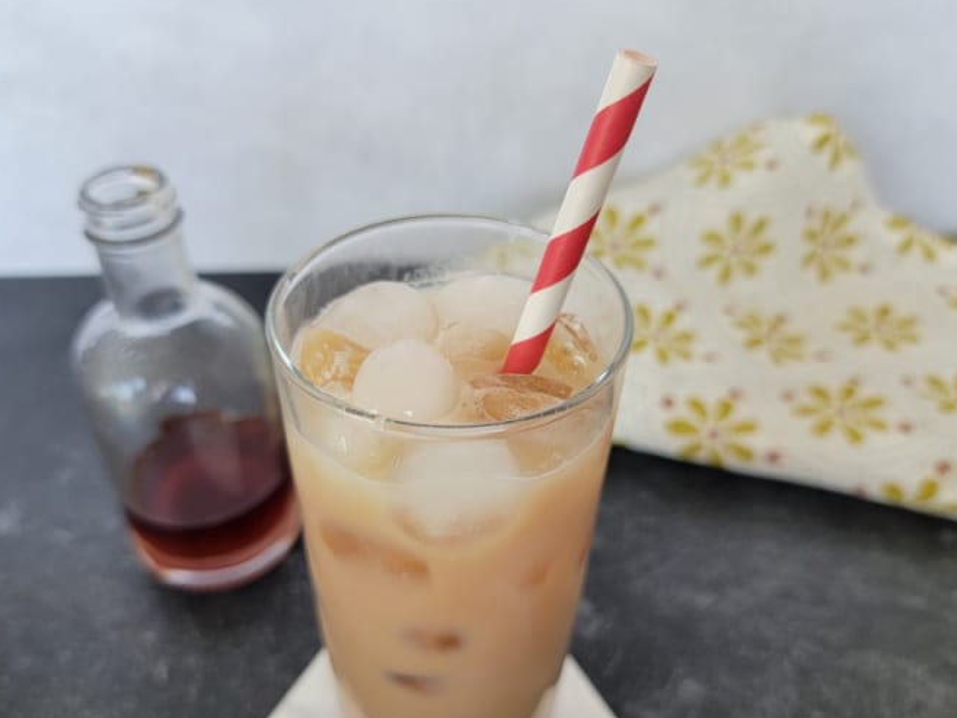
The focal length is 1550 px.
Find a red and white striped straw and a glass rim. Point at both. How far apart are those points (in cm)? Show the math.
Red and white striped straw: pixel (581, 206), depth ~ 34.1 cm
Glass rim: pixel (426, 425), depth ~ 33.6 cm
Difference across the image ~ 5.9 cm
Depth difference = 34.1 - 33.6 = 0.5 cm
Straight-line distance = sqrt(difference across the image**2 + depth difference**2) = sqrt(5.9**2 + 0.5**2) = 5.9 cm
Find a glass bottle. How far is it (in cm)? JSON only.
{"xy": [181, 396], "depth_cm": 49.4}
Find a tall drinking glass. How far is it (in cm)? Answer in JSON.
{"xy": [446, 530], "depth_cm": 35.9}
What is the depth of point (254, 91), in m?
0.574
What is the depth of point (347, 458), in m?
0.356
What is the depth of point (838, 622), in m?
0.498
